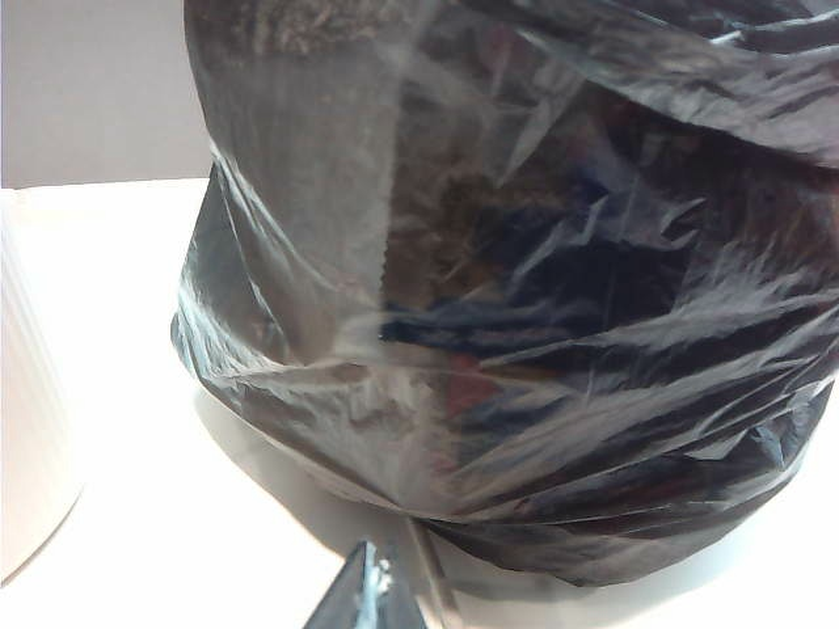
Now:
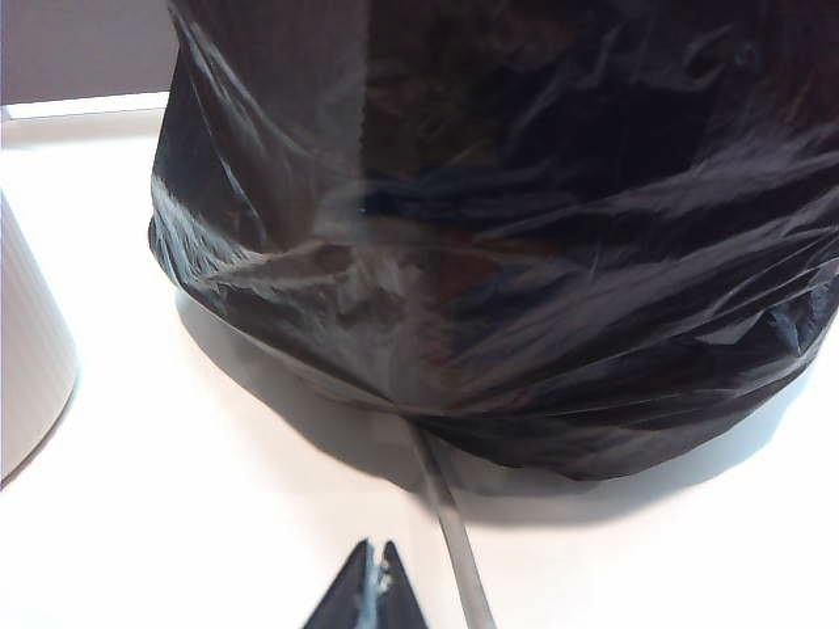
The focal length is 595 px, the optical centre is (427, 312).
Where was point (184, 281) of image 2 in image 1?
[203, 376]
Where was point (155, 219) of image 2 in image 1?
[178, 317]
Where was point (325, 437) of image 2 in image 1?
[331, 533]
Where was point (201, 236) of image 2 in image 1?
[224, 341]
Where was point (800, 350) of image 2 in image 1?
[784, 464]
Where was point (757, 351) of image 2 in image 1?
[743, 466]
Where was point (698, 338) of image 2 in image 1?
[687, 454]
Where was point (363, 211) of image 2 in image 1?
[380, 337]
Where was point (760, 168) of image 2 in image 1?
[734, 310]
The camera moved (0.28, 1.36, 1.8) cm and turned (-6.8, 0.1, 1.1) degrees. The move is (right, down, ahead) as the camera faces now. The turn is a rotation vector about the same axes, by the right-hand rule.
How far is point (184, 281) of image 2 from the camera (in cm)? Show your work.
Same point in image 1: (203, 376)
Lens distortion: small
Corrected for the turn = (203, 376) rotated by (6.8, -0.1, -1.1) degrees = (204, 309)
Parallax in y = 309 - 281 = 28 px
Pixels from centre = 309 - 312 = -3 px
Depth = (focal length * move down - pixels from centre * move ahead) / parallax = (595 * 1.36 - (-3) * 1.8) / 28 = (809.2 - (-5.4)) / 28 = 814.6 / 28 = 29.1 cm
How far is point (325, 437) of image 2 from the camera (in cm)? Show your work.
Same point in image 1: (331, 533)
Lens distortion: small
Corrected for the turn = (331, 533) rotated by (6.8, -0.1, -1.1) degrees = (337, 457)
Parallax in y = 457 - 437 = 20 px
Pixels from centre = 457 - 312 = 145 px
Depth = (focal length * move down - pixels from centre * move ahead) / parallax = (595 * 1.36 - 145 * 1.8) / 20 = (809.2 - 261) / 20 = 548.2 / 20 = 27.4 cm
